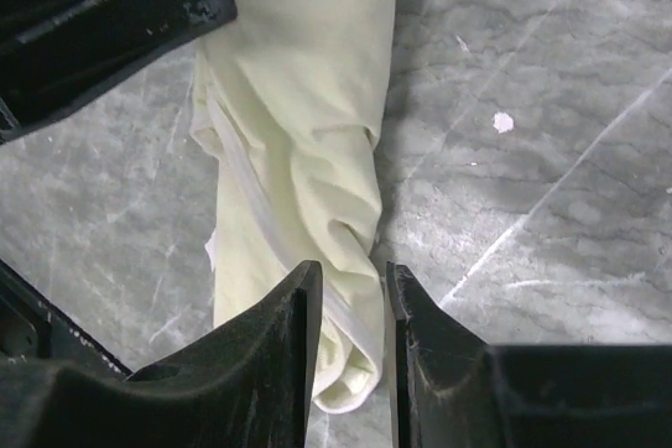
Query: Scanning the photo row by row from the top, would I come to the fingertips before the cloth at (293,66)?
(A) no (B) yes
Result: A
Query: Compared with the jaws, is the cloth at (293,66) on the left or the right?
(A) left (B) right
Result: A
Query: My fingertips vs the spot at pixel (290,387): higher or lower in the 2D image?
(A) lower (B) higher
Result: B
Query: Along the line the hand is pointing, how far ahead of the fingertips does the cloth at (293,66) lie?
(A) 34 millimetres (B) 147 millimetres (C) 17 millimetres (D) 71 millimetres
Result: D
